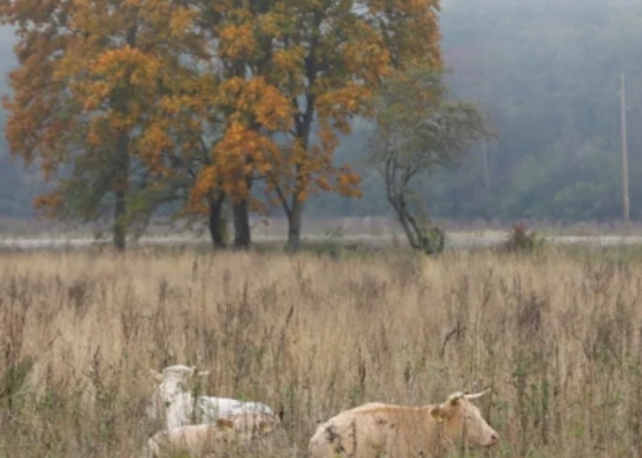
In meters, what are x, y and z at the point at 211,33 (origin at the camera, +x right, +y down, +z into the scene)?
(-2.54, -4.52, 54.52)

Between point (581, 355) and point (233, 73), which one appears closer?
point (581, 355)

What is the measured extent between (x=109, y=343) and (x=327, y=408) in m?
4.53

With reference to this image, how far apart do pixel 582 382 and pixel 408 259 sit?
2249 centimetres

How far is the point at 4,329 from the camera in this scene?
64.4ft

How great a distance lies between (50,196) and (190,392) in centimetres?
4461

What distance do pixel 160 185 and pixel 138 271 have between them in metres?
18.3

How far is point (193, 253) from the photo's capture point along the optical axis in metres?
43.6

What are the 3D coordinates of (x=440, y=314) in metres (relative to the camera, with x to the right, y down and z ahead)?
(1.11, 0.79, 21.80)

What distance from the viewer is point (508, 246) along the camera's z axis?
4224cm

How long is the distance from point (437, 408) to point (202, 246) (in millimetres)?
40047

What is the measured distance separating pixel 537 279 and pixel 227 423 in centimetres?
1537

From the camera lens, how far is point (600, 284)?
2499 cm

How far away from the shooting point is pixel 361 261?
38163 mm

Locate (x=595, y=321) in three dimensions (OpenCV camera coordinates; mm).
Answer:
(2309, 775, 19779)

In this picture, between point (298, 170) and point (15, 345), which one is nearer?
point (15, 345)

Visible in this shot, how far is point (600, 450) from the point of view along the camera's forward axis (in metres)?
12.0

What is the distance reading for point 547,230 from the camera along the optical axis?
2752 inches

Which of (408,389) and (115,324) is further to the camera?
(115,324)

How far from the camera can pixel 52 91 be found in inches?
2407

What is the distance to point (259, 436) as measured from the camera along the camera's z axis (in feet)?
42.3

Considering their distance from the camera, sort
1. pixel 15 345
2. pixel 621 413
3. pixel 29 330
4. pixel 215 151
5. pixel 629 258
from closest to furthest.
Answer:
pixel 621 413, pixel 15 345, pixel 29 330, pixel 629 258, pixel 215 151

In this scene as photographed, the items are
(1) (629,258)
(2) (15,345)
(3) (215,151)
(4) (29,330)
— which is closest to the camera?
(2) (15,345)
